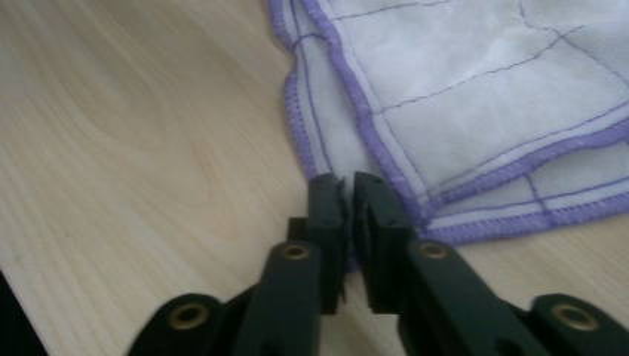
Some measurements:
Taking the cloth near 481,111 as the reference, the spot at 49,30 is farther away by 0.034 m.
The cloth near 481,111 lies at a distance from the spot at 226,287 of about 0.104 m.
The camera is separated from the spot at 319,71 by 0.123 m.
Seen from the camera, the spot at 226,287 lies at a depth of 0.105 m.
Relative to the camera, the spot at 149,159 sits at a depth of 0.121 m.
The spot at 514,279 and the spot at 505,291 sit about 0.005 m from each other.
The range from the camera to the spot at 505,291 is 0.104 m.
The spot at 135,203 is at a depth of 0.115 m.
